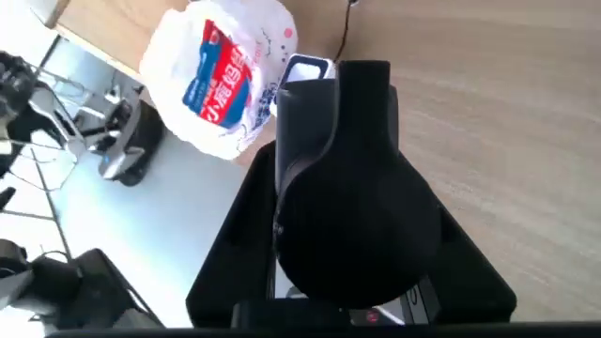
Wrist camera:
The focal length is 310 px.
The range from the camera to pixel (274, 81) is 22.4 inches.
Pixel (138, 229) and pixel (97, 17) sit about 59.9 inches from each other.
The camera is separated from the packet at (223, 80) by 20.4 inches.
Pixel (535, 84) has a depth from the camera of 14.3 inches.
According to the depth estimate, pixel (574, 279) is 11.3 inches from the camera.
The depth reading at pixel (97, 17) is 31.4 inches.
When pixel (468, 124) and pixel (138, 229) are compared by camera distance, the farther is pixel (138, 229).
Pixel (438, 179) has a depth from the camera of 15.2 inches.
